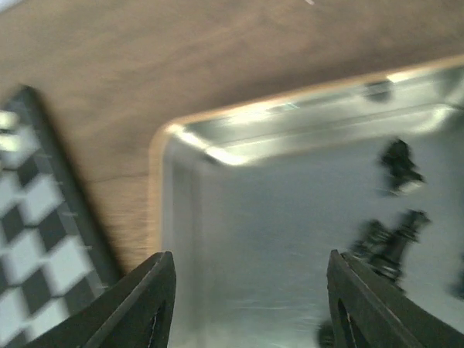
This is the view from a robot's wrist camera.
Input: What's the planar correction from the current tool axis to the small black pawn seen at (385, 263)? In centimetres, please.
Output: 7.3 to the right; 4.6 down
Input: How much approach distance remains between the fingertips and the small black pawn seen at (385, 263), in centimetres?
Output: 5.3
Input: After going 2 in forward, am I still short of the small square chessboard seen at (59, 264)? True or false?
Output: True.
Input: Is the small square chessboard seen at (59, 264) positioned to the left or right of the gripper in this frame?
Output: left
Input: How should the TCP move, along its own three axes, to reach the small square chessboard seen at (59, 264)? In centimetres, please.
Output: 14.4 to the left; 9.4 down; 9.8 forward
